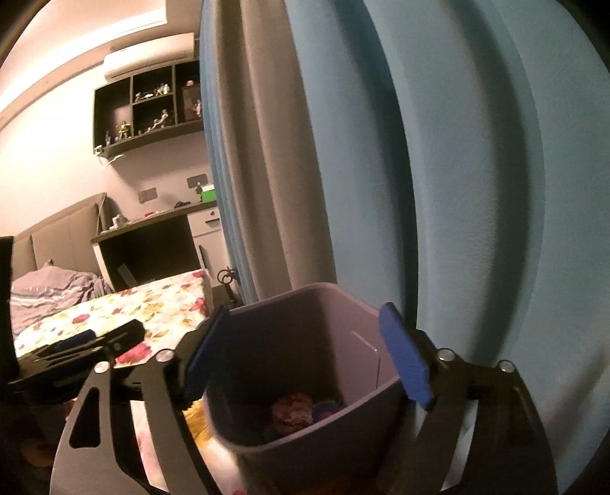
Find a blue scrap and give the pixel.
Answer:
(326, 409)

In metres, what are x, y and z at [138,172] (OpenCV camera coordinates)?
(-1.382, -0.642, 1.546)

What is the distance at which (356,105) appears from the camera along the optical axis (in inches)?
8.03

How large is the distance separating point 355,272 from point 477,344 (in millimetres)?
194

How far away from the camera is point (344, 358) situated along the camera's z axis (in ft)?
1.227

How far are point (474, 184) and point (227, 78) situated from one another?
47.7 centimetres

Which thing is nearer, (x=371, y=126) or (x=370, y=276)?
(x=371, y=126)

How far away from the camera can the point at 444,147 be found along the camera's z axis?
0.422ft

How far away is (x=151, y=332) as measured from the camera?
0.356 metres

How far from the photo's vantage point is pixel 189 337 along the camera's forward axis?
3.32 inches

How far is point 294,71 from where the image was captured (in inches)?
11.38

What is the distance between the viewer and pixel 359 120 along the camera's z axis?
0.209 m

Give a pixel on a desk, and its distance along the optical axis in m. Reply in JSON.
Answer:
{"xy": [153, 225], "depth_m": 1.352}

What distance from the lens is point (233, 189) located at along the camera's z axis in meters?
0.456

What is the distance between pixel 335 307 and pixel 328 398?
0.734 ft

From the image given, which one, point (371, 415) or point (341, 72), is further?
point (341, 72)

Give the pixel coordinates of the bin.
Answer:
(305, 453)

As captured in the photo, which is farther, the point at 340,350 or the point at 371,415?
the point at 340,350

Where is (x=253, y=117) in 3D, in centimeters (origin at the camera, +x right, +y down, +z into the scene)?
(-9.6, -25.3, 39.6)

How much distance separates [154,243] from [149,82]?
1345mm
